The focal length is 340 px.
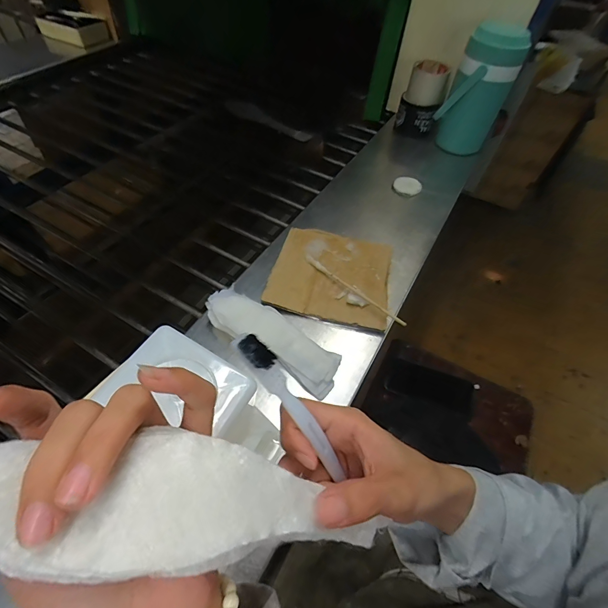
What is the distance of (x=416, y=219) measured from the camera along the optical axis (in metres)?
0.629

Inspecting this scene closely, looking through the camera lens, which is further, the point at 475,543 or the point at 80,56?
the point at 80,56

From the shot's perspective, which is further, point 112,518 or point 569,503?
point 569,503

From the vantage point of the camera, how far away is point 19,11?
1.601m

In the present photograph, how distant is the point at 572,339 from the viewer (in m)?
1.430

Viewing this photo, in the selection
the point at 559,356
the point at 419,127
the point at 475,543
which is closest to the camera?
the point at 475,543

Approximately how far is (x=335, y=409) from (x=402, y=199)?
1.826 ft

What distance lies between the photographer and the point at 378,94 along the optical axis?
882 mm

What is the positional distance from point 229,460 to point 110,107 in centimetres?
119.2

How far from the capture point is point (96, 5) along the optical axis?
1022 mm

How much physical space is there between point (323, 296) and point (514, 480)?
0.310 meters

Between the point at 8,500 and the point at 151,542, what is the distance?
0.053 meters

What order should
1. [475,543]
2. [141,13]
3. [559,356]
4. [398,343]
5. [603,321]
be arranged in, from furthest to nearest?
[603,321] → [559,356] → [141,13] → [398,343] → [475,543]

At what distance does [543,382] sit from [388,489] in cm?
145.7

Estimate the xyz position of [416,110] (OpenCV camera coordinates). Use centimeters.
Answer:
(25.3, -43.7, 76.8)

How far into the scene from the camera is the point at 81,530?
13.0 centimetres

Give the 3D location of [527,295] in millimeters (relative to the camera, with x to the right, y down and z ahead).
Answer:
(1044, -41, 1585)

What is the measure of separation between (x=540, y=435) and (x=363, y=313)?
1.133 meters

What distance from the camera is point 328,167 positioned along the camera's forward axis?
81.0 cm

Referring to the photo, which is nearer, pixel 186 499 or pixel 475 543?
pixel 186 499

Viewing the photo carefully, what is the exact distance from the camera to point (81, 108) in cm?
98.4

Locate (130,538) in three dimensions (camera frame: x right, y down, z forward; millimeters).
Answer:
(-67, 91, 132)

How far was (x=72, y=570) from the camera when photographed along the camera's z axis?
4.85 inches
